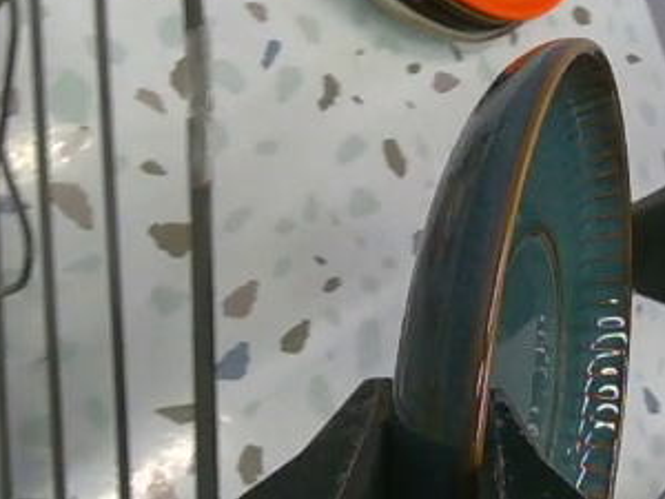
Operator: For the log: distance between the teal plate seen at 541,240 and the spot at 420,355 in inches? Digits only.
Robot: 3.3
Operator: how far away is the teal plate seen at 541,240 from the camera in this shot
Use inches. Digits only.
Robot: 7.4
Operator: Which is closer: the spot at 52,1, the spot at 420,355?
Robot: spot at 420,355
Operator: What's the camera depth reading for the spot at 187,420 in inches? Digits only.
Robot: 13.9
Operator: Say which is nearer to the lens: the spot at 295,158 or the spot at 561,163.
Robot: spot at 561,163
